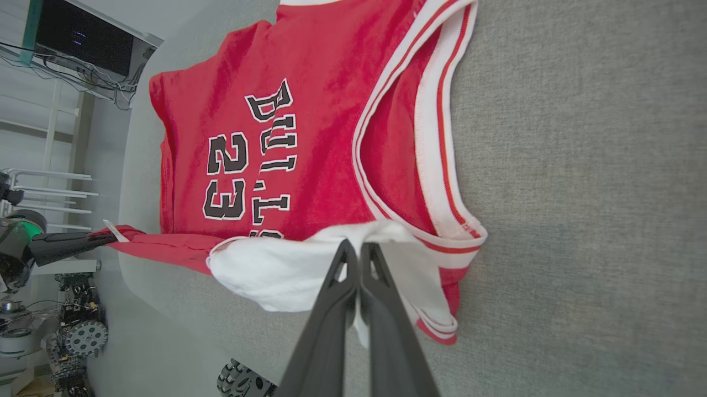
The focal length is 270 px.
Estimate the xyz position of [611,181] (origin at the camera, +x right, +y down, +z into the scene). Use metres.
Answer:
(0.113, -0.007, 0.115)

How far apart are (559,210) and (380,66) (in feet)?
0.47

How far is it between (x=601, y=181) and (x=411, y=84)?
11.5cm

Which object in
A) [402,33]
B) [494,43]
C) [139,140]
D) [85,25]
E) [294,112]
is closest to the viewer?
[494,43]

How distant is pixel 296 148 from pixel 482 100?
13.9cm

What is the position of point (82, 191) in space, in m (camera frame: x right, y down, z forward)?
(-2.090, -0.052, 2.035)

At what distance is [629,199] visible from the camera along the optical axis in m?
0.11

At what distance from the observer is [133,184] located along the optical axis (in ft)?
1.47

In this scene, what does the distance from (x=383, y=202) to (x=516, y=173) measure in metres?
0.07

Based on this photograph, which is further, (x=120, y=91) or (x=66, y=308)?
(x=66, y=308)

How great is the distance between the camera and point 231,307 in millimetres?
266

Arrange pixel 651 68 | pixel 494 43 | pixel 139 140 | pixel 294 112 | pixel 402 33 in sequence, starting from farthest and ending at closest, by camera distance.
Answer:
pixel 139 140
pixel 294 112
pixel 402 33
pixel 494 43
pixel 651 68

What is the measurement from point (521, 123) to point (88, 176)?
2.88 metres

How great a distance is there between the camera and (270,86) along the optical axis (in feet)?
0.83

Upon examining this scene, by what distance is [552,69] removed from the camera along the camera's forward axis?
0.436 feet

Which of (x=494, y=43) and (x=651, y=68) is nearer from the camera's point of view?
(x=651, y=68)

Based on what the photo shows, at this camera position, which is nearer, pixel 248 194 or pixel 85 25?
pixel 248 194

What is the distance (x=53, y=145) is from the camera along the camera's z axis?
74.69 inches

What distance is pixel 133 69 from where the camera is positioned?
4.836 feet

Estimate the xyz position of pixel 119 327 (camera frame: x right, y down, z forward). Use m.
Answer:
(-1.491, 0.834, 1.692)

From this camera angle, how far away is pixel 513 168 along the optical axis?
13.6 cm

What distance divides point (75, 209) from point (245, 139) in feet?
8.89

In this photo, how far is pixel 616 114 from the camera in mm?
117
